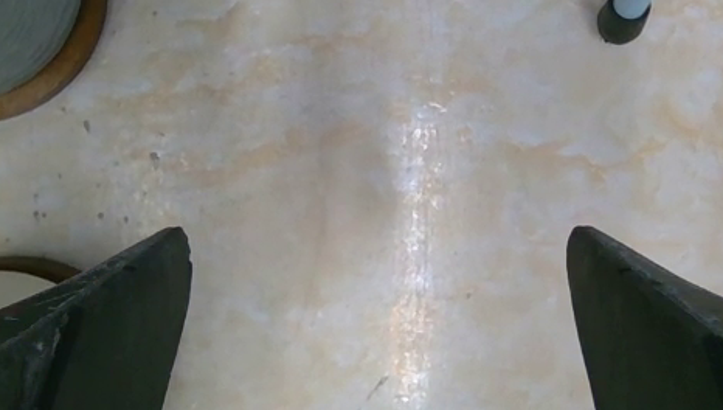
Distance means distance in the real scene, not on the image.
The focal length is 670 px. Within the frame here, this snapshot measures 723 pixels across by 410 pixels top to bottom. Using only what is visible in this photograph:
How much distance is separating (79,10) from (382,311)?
175 millimetres

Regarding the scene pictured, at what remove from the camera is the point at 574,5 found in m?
0.286

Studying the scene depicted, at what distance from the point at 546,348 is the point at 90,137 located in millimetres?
218

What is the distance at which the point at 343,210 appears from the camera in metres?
0.291

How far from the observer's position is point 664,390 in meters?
0.098

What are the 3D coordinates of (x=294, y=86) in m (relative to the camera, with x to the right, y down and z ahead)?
(-0.028, -0.050, 0.281)

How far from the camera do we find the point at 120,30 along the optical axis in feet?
0.889

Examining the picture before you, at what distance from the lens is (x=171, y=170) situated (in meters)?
0.282

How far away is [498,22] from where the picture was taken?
0.284m

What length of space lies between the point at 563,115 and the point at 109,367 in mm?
235

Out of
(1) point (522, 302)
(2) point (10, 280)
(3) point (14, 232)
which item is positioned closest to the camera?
(2) point (10, 280)

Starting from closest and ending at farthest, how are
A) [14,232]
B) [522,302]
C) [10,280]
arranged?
[10,280] → [14,232] → [522,302]

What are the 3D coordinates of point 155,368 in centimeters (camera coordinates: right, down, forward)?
(-3.8, 3.0, 13.0)

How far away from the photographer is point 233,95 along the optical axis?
27.9 centimetres

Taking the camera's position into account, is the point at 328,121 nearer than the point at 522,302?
Yes

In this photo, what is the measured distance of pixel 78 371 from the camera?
98 mm

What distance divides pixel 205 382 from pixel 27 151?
4.76 inches

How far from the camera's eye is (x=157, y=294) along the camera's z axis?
5.09 inches

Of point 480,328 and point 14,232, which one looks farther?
point 480,328

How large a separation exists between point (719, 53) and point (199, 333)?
0.865 ft

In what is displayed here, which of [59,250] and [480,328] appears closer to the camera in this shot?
[59,250]

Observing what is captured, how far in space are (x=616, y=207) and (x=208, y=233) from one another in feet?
0.595

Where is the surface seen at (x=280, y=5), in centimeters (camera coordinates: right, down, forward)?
(-3.4, -8.3, 27.5)
